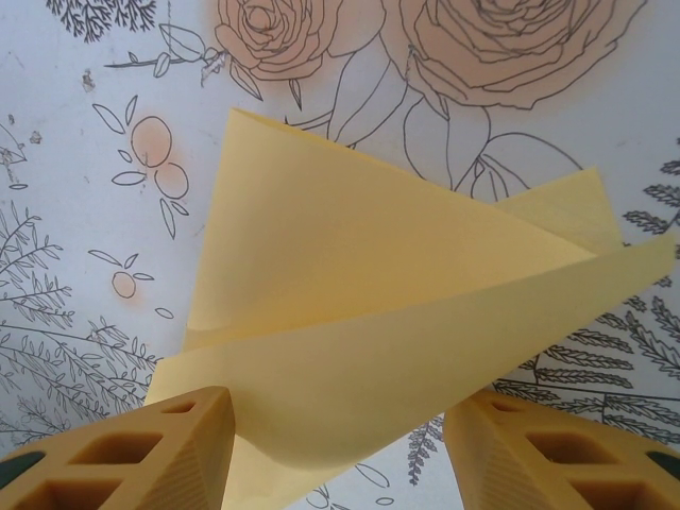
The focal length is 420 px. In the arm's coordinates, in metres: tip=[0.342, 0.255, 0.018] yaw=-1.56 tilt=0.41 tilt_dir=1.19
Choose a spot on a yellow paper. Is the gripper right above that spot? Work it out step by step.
Yellow paper: at (364, 296)
Where the gripper would land: (343, 406)
Gap right in the picture: about 0.003 m
Gap up in the picture: about 0.026 m
Picture right, in the arm's axes = (cos(yaw), sin(yaw)) = (cos(-1.56), sin(-1.56)) = (0.011, -1.000)
Picture up, in the arm's axes = (-sin(yaw), cos(yaw)) = (1.000, 0.011)
Move = gap right * picture right + gap up * picture up = 0.003 * (0.011, -1.000) + 0.026 * (1.000, 0.011) = (0.026, -0.003) m
Target = tip + move = (0.342, 0.255) + (0.026, -0.003) = (0.368, 0.252) m
Distance to move = sqrt(0.026^2 + (-0.003)^2) = 0.026 m
Lined up (within 0.02 m)? 0.026 >= 0.02, so no
